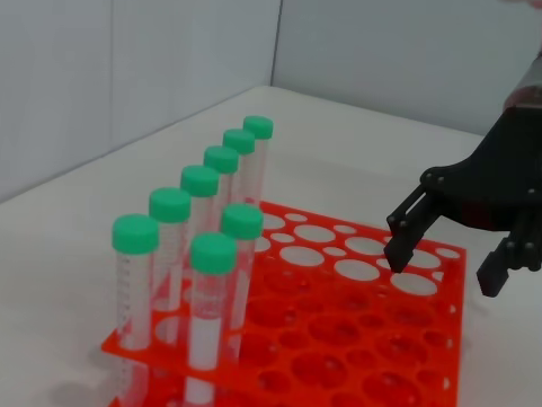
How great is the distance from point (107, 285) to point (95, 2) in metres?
0.249

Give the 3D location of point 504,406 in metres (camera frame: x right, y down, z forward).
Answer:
(0.142, 0.124, 0.418)

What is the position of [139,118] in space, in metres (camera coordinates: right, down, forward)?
(-0.132, -0.085, 0.692)

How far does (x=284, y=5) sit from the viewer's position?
0.927 metres

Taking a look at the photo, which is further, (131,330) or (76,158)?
(76,158)

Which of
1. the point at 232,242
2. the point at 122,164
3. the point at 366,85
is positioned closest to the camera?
the point at 232,242

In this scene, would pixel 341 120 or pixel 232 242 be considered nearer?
pixel 232 242

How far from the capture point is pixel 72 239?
0.525 m

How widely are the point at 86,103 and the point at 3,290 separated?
211mm

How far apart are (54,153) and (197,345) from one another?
321 millimetres

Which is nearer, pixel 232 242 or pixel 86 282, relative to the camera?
pixel 232 242

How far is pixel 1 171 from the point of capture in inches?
21.17

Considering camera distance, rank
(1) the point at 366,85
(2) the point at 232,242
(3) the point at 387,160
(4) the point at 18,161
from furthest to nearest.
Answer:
1. (1) the point at 366,85
2. (3) the point at 387,160
3. (4) the point at 18,161
4. (2) the point at 232,242

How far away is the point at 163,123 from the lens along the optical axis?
0.742 meters

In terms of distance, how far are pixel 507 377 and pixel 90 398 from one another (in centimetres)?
26.1

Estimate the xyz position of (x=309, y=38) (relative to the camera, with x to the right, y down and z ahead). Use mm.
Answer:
(52, -222, 930)

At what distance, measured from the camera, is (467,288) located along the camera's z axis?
0.539 meters

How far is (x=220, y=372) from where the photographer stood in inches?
13.11

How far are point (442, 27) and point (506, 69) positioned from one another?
94 mm

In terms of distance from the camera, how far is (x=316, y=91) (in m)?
0.955

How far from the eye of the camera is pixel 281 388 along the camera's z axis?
0.340m

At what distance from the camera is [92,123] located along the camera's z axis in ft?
2.053

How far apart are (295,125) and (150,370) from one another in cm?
53.2
